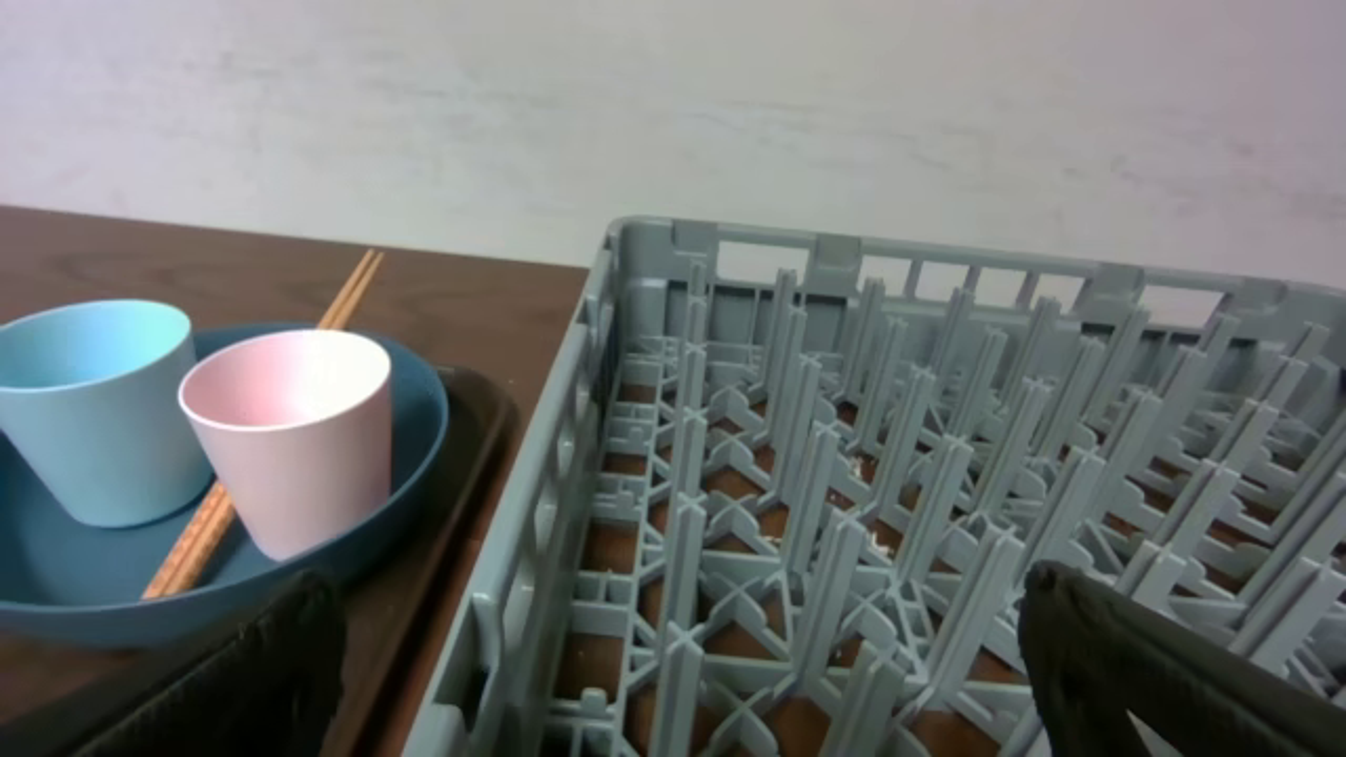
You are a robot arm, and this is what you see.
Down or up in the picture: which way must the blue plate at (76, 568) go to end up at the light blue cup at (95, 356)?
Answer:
up
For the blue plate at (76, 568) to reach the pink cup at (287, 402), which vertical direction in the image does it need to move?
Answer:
up
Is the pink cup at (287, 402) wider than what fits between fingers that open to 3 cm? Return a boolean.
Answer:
True
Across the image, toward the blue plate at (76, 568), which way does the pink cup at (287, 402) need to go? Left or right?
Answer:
left
